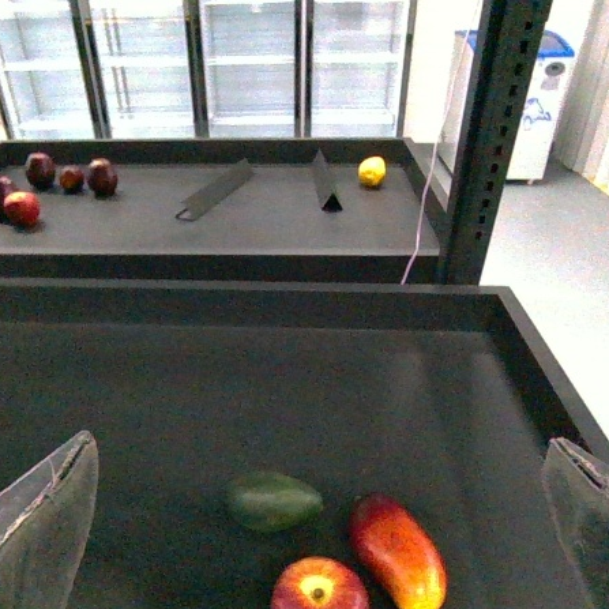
**Question:** In the gripper's frame of reference, is the apple up or down from the jaws' axis, and how much? Give it in cm.
**Answer:** down: 32.8 centimetres

**Question:** What side-to-side motion aligns the claw with the apple? Give it in cm.
**Answer:** right: 2.7 centimetres

**Question:** how far in front of the tool tip is the apple, along the approach
Give it in cm.
**Answer:** 18.3 centimetres

